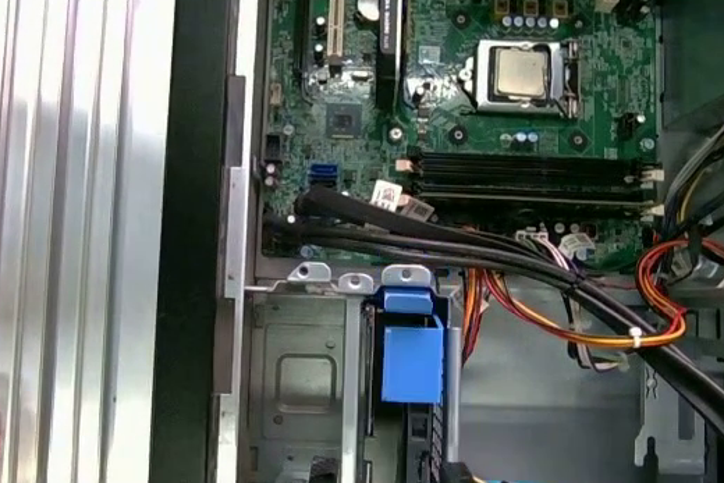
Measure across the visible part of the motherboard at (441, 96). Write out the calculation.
Real size: about 24.5 cm
Edge pixels: (268, 96), (656, 96)
Size in pixels = 656 - 268 = 388 px
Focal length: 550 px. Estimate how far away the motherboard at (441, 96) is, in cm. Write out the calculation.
Depth = focal length * real size / size in pixels = 550 * 24.5 / 388 = 34.7 cm
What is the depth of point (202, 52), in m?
0.183
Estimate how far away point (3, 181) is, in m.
0.357
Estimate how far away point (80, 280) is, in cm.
35.4
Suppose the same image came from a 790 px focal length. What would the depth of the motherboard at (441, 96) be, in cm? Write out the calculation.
Depth = focal length * real size / size in pixels = 790 * 24.5 / 388 = 49.9 cm
